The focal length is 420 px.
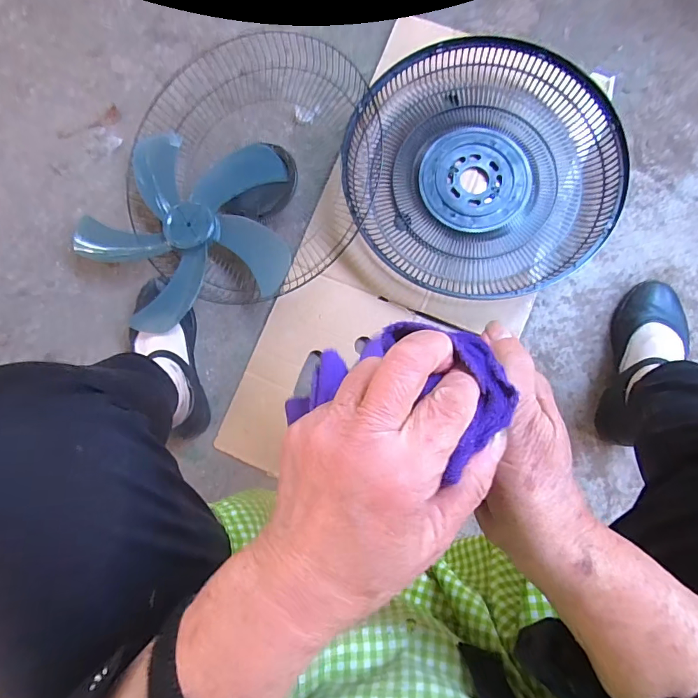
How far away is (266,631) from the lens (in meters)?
0.173

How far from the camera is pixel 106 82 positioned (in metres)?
0.720

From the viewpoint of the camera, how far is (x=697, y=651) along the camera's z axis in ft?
0.591

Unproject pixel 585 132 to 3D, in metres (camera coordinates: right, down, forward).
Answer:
(0.365, -0.335, 0.653)

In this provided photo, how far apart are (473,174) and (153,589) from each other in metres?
0.667

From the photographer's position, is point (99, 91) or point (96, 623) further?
point (99, 91)

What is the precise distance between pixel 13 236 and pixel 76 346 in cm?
21.1

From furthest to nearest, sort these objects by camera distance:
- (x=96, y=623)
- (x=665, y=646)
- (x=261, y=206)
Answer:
(x=261, y=206) > (x=96, y=623) > (x=665, y=646)

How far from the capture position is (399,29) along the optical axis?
2.311ft

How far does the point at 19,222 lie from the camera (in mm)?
688

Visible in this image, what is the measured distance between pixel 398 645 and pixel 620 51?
2.967 ft

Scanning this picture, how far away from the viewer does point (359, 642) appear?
30.0cm

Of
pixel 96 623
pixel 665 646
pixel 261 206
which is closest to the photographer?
pixel 665 646

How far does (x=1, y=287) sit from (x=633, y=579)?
873mm

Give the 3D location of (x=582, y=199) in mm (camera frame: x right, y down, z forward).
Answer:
(369, -235, 666)

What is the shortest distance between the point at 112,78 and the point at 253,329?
0.504m

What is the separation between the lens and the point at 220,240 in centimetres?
63.9

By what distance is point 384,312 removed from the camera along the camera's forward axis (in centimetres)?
64.3

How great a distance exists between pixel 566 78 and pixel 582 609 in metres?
0.738

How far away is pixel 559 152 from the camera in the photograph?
677mm

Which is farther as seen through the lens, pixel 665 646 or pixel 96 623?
pixel 96 623

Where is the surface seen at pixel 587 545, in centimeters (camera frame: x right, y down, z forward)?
(10.8, 8.9, 19.2)

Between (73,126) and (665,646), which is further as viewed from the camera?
(73,126)
